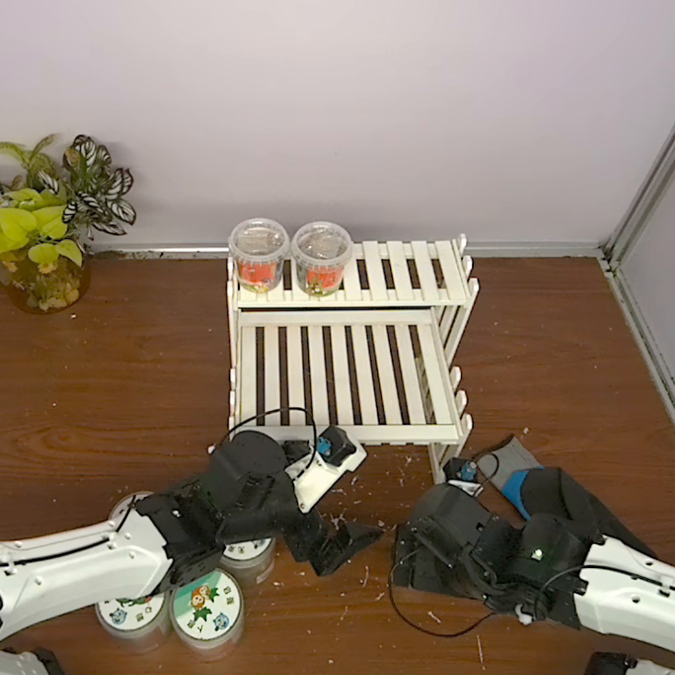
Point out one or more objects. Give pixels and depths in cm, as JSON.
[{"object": "clear container red seeds", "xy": [259, 245], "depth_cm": 76.8}, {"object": "black blue garden glove", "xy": [549, 493], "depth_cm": 92.3}, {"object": "green potted plant", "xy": [34, 225], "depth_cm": 97.8}]
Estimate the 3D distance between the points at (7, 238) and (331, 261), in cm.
49.6
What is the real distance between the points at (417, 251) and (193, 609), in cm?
50.7
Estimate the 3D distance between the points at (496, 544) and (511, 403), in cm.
46.5
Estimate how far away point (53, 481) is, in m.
0.953
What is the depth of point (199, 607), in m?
0.758
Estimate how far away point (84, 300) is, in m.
1.178
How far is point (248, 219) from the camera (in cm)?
78.5
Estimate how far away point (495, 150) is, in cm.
110.1
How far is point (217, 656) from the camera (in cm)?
79.0
